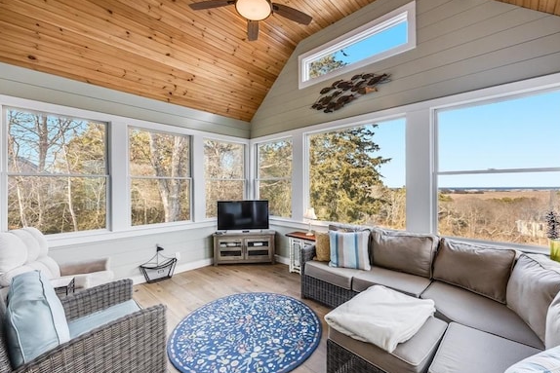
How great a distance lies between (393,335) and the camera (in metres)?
1.46

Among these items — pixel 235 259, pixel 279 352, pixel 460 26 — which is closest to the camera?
pixel 279 352

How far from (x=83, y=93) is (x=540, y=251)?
18.4 feet

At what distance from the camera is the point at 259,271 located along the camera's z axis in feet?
13.8

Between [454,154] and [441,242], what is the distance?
1.07 metres

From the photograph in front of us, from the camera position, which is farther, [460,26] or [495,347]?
[460,26]

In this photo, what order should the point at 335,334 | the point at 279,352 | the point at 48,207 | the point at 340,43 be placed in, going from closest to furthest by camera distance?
1. the point at 335,334
2. the point at 279,352
3. the point at 48,207
4. the point at 340,43

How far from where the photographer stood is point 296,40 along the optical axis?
14.0 feet

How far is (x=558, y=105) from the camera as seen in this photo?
2.22 meters

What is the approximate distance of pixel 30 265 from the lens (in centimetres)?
241

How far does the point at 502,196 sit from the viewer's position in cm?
249

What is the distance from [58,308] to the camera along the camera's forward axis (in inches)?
57.5

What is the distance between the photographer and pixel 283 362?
203 cm

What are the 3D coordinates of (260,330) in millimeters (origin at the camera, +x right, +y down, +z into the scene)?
(-186, 1452, 2458)

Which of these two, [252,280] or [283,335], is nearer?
[283,335]

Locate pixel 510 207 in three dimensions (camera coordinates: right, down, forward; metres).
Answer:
(2.40, 0.22, 2.45)

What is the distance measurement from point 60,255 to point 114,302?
1.78 m

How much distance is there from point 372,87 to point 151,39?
306 centimetres

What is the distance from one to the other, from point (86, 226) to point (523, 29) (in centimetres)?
557

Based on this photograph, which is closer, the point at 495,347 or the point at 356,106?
the point at 495,347

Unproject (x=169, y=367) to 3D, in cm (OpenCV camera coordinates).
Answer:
(-92, 151, 206)

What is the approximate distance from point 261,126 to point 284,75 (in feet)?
3.52

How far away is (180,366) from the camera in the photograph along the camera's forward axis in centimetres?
204
